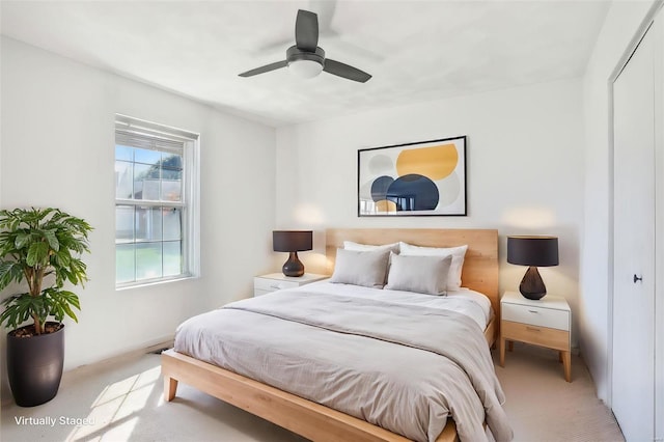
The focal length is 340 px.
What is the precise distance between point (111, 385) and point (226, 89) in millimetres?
2744

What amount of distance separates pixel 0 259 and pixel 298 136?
3.30 metres

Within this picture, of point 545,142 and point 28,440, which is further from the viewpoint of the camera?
point 545,142

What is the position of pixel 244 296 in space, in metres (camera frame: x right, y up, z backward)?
(-1.12, -0.96, -4.30)

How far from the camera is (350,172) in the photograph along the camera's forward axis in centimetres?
425

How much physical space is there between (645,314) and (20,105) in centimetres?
410

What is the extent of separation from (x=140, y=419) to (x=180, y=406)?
0.24m

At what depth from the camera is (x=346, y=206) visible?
14.1 ft

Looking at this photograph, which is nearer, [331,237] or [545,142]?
[545,142]

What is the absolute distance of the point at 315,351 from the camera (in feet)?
5.94

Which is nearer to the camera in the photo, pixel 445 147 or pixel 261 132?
pixel 445 147

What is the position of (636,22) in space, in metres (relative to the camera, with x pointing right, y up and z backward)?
(1.51, 0.98, -1.66)

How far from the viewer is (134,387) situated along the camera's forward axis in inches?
99.6

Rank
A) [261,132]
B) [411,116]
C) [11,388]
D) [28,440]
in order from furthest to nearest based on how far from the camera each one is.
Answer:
[261,132], [411,116], [11,388], [28,440]

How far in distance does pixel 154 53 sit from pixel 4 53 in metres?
0.97

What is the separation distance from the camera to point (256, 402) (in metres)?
1.88

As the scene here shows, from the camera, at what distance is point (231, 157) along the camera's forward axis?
4.17 m

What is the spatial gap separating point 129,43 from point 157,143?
121 centimetres

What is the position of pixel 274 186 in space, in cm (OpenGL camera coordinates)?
(-82, 50, -481)

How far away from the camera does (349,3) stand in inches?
78.9

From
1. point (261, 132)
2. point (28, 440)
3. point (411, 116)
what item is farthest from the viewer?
point (261, 132)

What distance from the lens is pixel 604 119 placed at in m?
2.32

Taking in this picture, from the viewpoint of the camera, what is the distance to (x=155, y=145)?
3.48 metres
